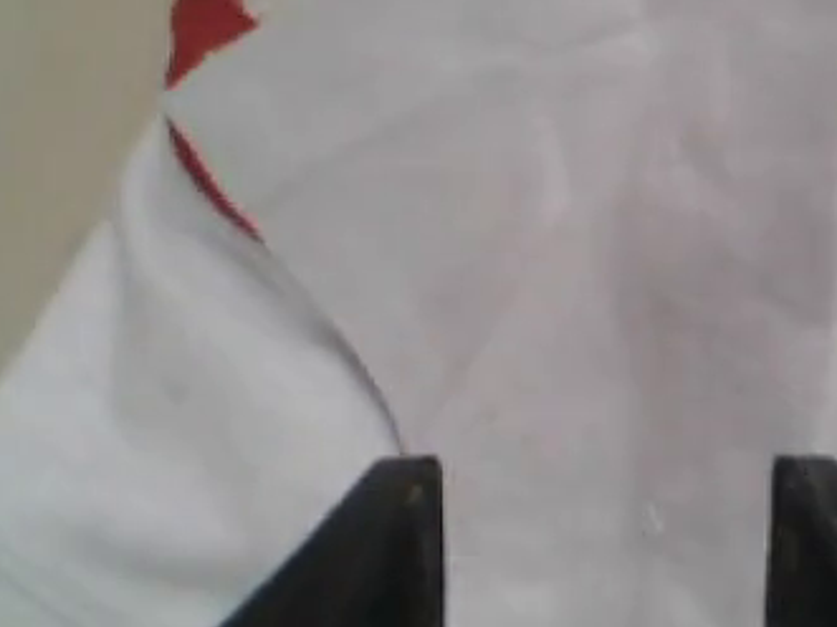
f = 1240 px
How far in front of the tool tip does the white T-shirt @ (625, 223) sit along the gripper's pointing direction, ignoring sideways offset? Use a full sentence.
Moving straight along its axis, the tool tip reaches the level of the white T-shirt @ (625, 223) after 0.048 metres.

If I want the jaws centered on the white T-shirt @ (625, 223) vertically in the wrist view, how far up or down do I go? Use a full sentence.
Viewed through the wrist-mounted camera, the white T-shirt @ (625, 223) is displaced vertically from the gripper's boresight by 0.015 metres up.

Left/right offset of the white T-shirt @ (625, 223) with respect to the end effector? Use a full sentence.
Measured sideways from the fingers, the position of the white T-shirt @ (625, 223) is 0.002 metres to the right.

